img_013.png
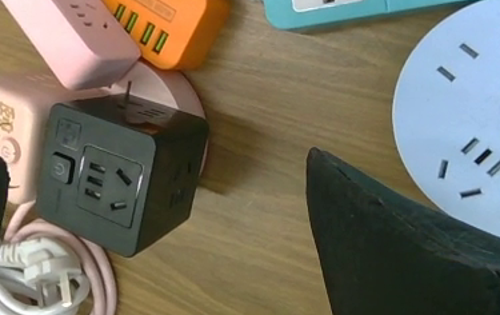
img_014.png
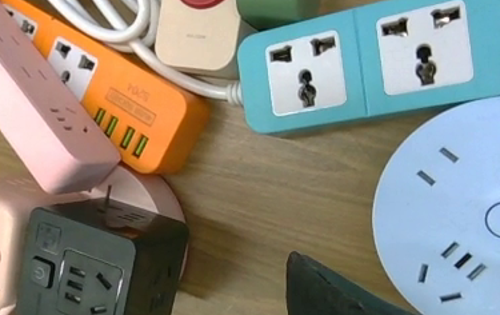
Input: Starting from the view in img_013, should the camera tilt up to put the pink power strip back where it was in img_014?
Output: yes
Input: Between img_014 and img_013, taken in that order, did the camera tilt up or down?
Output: down
